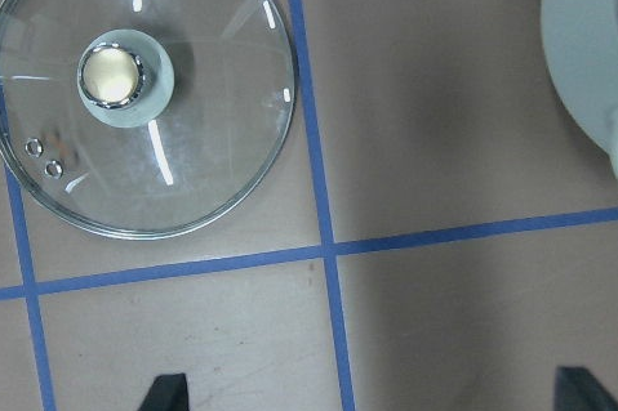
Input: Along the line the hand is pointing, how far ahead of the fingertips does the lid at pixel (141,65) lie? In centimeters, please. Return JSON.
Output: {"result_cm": 25.5}
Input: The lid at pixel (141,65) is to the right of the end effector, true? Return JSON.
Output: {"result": false}
